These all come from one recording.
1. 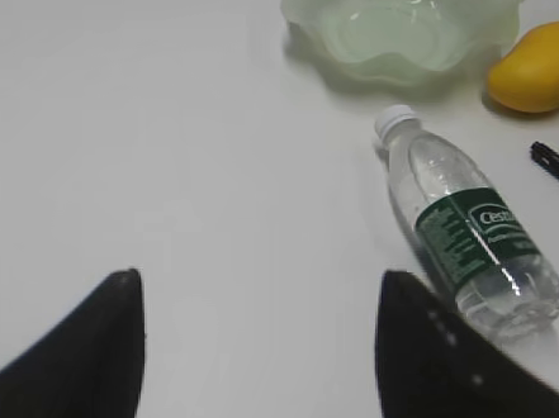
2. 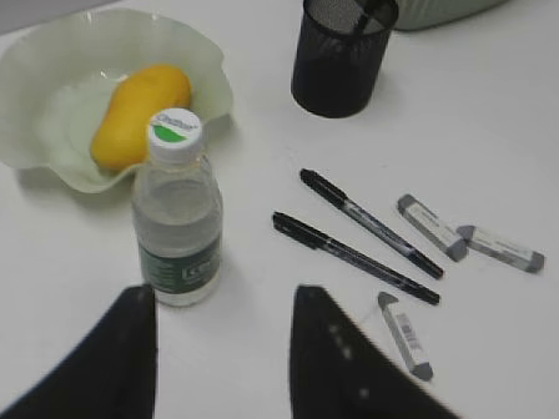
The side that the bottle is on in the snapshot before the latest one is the right.
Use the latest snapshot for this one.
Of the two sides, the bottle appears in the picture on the left.
